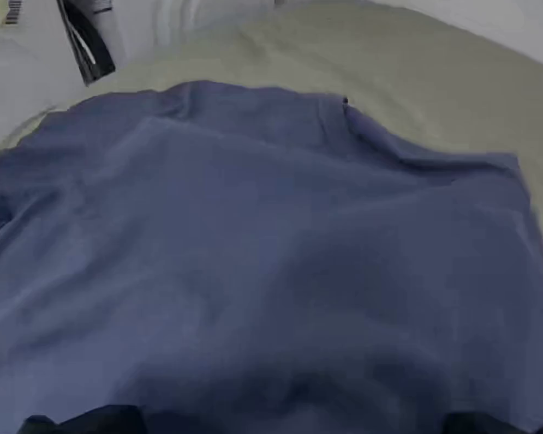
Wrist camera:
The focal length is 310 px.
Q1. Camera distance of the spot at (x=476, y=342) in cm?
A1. 10.1

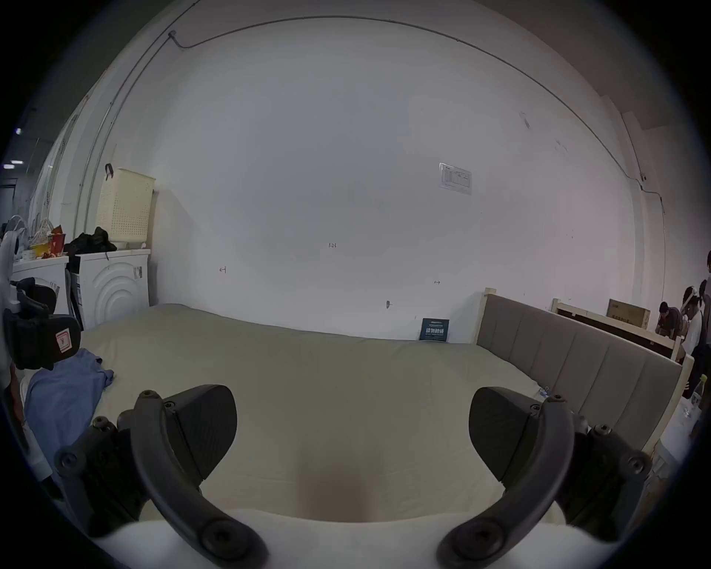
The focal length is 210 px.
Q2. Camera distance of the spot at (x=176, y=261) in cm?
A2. 104.7

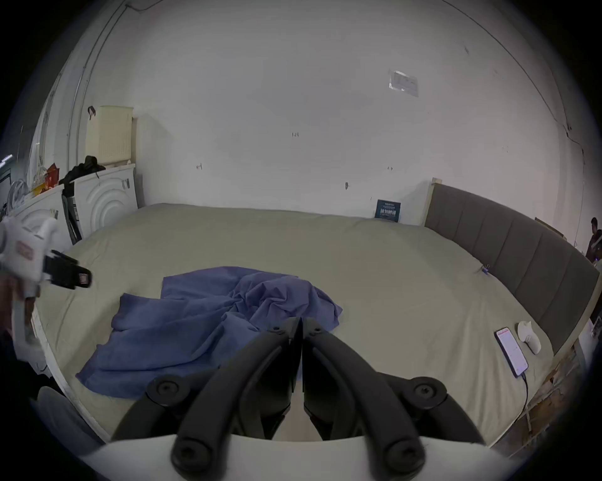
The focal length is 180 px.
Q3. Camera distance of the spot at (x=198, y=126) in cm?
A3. 89.0

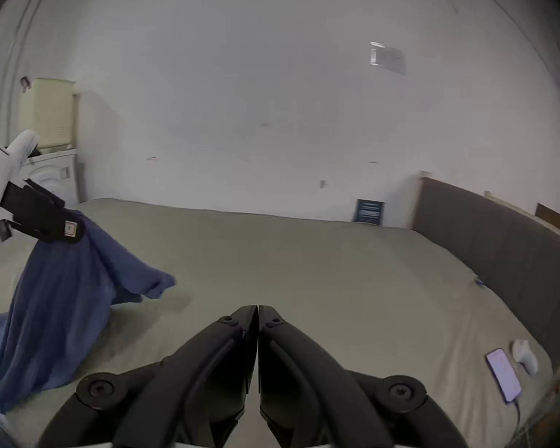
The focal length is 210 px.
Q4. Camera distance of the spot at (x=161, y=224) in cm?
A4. 78.9

